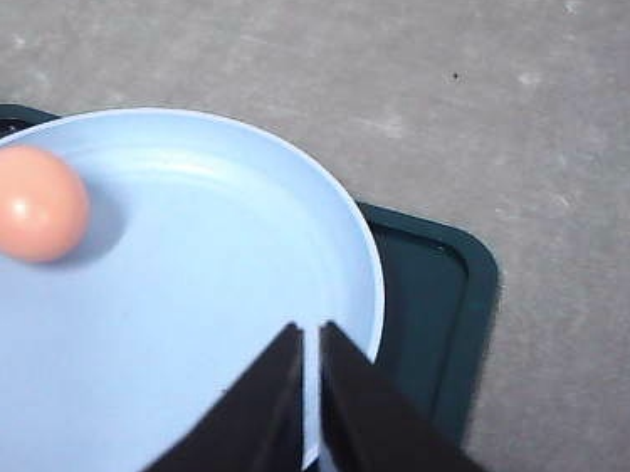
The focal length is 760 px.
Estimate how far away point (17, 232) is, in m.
0.289
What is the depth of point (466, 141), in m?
0.383
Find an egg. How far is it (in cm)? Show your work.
Position in the image: (27, 197)
Opposite edges: (28, 146), (28, 261)
Size in pixels = 261 - 146 = 115 px
Real size ≈ 4.5 cm
Depth = focal length · real size / size in pixels = 760 · 4.5 / 115 = 29.7 cm
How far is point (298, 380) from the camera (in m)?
0.102
